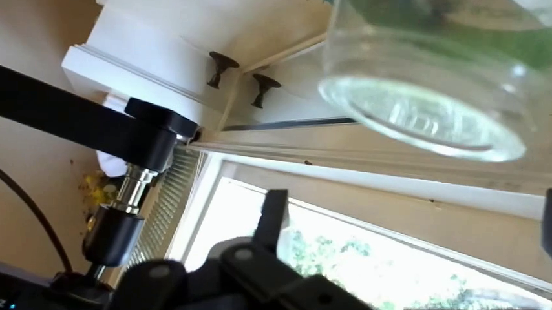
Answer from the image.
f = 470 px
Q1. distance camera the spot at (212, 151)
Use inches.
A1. approx. 46 inches

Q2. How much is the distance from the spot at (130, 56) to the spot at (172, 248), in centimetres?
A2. approx. 57 centimetres

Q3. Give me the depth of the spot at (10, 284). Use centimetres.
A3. approx. 27 centimetres

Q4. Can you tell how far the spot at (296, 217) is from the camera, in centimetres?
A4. approx. 88 centimetres

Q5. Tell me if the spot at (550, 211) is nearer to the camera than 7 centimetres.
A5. no

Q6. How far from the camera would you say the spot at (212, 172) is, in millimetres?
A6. approx. 1403 millimetres

